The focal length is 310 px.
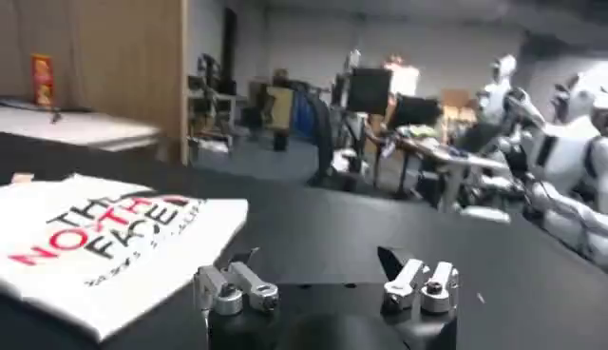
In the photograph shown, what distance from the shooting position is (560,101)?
5.392ft

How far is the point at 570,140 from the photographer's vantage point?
153.4 centimetres

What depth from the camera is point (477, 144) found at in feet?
5.71

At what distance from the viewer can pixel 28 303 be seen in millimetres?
251

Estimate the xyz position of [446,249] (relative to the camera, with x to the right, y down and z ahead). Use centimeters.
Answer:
(21.6, 10.8, 47.4)

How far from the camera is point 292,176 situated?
3.98 meters

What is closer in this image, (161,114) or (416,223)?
(416,223)

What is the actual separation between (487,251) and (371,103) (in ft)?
6.76

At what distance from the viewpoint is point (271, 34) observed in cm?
674.4

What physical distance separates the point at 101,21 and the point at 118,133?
759 millimetres

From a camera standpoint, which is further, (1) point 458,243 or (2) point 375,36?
(2) point 375,36

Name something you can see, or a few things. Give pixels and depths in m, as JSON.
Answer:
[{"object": "shirt", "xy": [104, 238], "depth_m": 0.334}]

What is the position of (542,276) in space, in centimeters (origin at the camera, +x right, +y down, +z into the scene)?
(33.5, 13.7, 43.3)

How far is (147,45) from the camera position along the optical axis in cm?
145.8

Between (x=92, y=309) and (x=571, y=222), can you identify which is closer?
(x=92, y=309)

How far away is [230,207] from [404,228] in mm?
299

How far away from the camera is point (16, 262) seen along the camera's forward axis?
277 millimetres

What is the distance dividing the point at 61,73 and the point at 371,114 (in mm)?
1951
